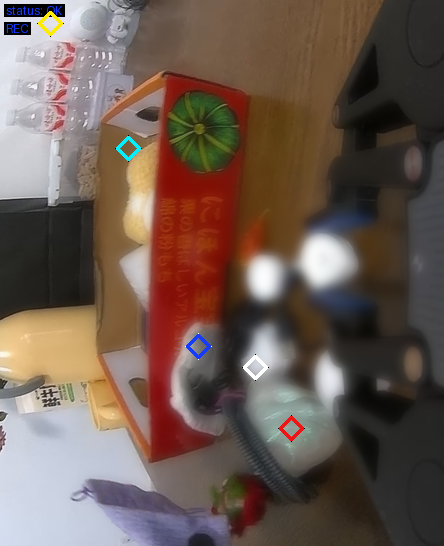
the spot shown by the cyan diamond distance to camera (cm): 41.3
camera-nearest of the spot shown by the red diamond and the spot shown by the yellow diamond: spot shown by the red diamond
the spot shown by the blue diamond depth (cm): 22.0
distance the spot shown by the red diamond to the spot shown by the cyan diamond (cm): 38.2
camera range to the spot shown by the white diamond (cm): 22.6
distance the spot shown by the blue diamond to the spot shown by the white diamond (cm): 4.2
